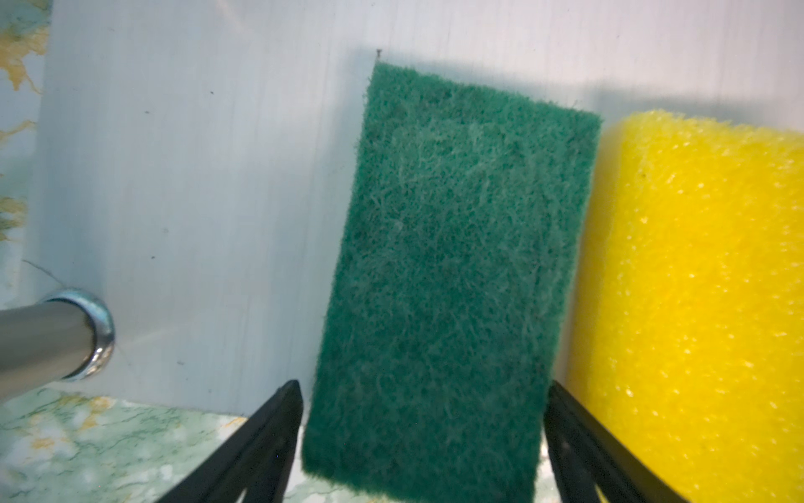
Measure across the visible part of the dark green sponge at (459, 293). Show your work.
Actual span ≈ 6.8 cm
Edges: (335, 270), (564, 313)
Span in the image = √((564 - 335)² + (313 - 270)²) = 233 px
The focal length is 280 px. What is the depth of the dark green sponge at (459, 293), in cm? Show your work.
Distance from the camera = focal length · actual span / span in the image = 280 · 6.8 / 233 = 8.2 cm
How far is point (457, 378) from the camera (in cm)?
8.2
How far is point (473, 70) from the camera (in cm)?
10.1
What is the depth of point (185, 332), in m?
0.098
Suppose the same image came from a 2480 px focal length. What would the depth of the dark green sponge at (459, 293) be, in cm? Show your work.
Distance from the camera = focal length · actual span / span in the image = 2480 · 6.8 / 233 = 72.4 cm
